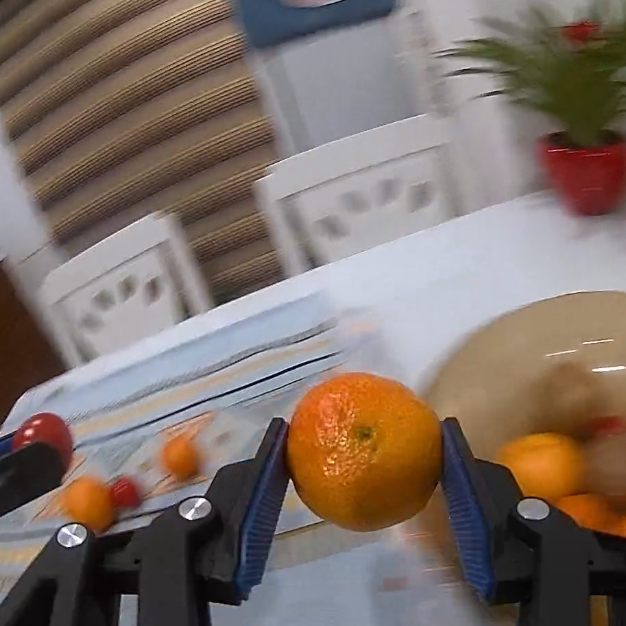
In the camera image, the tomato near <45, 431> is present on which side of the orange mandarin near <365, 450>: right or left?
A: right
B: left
B
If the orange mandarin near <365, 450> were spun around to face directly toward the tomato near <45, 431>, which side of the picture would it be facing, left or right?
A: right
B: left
B
